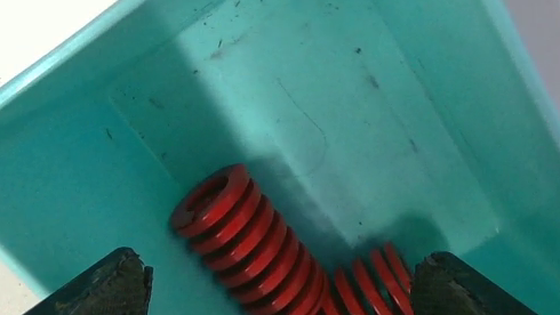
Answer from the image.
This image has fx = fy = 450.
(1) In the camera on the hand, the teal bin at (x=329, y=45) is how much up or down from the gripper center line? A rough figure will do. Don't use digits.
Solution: Up three centimetres
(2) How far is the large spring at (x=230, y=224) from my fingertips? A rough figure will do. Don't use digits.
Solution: Five centimetres
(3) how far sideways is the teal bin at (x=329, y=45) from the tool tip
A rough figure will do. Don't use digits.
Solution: Right two centimetres
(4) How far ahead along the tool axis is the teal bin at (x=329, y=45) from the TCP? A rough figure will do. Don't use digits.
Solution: Seven centimetres
